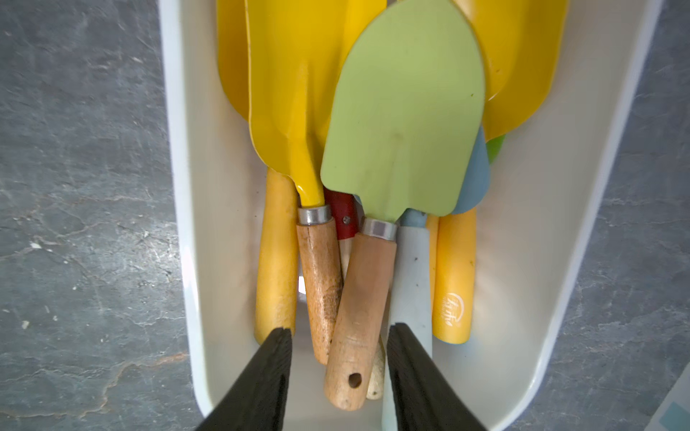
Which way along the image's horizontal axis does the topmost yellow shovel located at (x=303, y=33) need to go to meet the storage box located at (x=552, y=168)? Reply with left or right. Right
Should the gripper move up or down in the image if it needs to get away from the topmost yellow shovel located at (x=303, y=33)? Down
